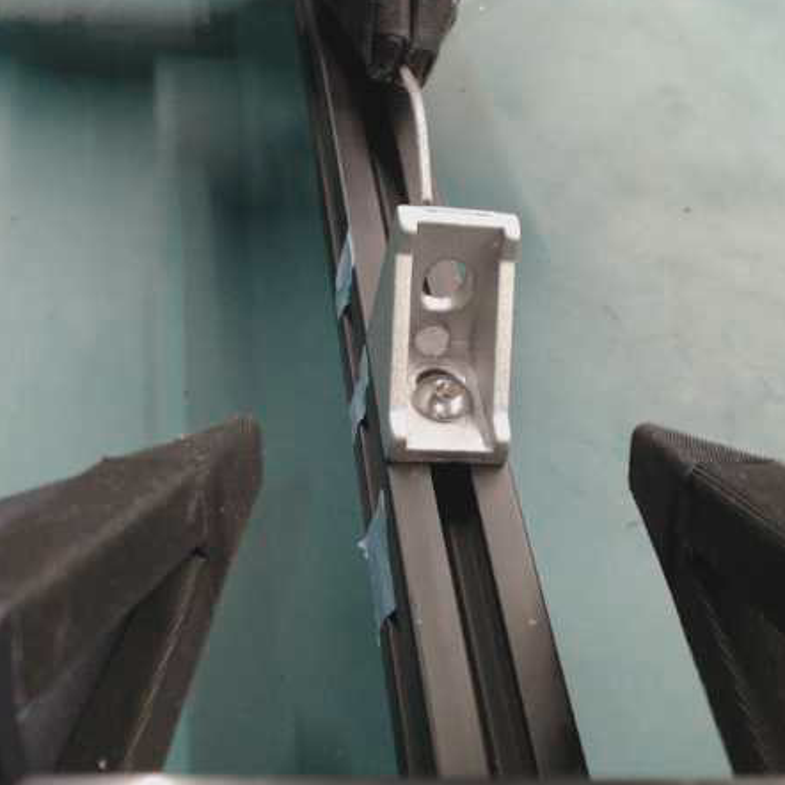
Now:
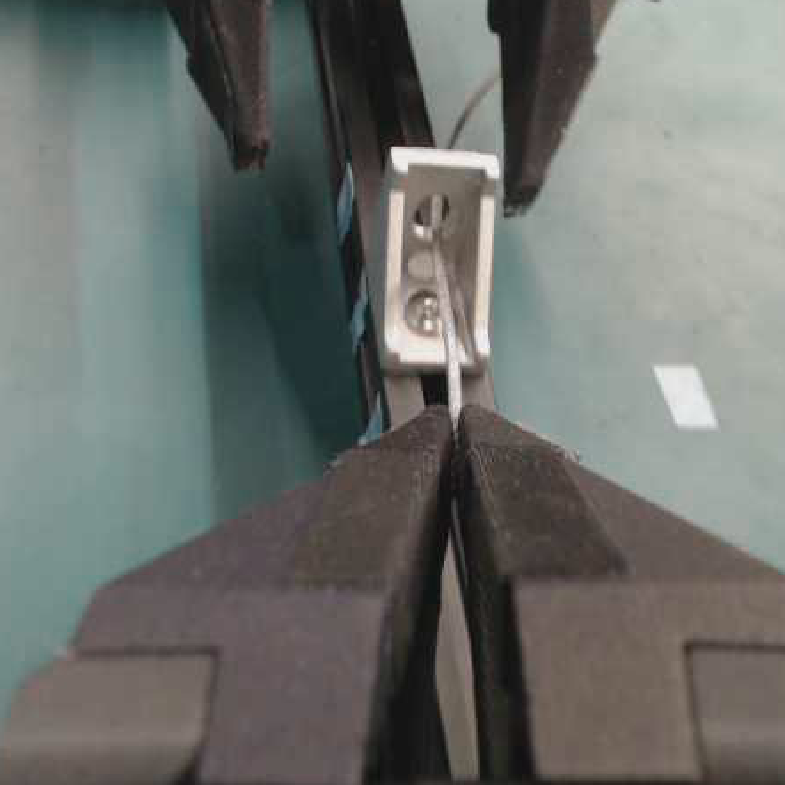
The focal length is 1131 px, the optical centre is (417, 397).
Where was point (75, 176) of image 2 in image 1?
[48, 248]
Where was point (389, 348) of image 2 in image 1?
[395, 433]
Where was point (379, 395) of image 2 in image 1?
[382, 488]
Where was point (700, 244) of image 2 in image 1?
[729, 324]
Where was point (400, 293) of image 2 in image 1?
[407, 371]
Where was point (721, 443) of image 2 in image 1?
hidden
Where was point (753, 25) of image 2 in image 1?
[771, 100]
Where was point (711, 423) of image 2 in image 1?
hidden
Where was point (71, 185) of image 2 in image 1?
[44, 258]
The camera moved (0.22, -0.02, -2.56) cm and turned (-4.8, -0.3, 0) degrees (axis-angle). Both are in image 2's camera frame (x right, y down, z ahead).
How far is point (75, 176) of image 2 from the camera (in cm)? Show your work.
Match in image 1: (48, 248)
Lens distortion: small
With the camera's turn undone = (48, 248) rotated by (4.8, 0.3, 0) degrees = (49, 151)
Disparity in x = 49 - 75 = -26 px
Pixels from centre = 49 - 417 = -368 px
Depth = (focal length * move right - pixels from centre * move ahead) / disparity = (1131 * 0.22 - (-368) * (-2.56)) / (-26) = (248.82 - 942.08) / (-26) = -693.26 / (-26) = 26.7 cm
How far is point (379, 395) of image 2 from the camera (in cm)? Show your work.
Match in image 1: (382, 488)
Lens distortion: small
With the camera's turn undone = (382, 488) rotated by (4.8, 0.3, 0) degrees = (388, 393)
Disparity in x = 388 - 379 = 9 px, too small to triangulate
Estimated depth ≈ 19.8 cm
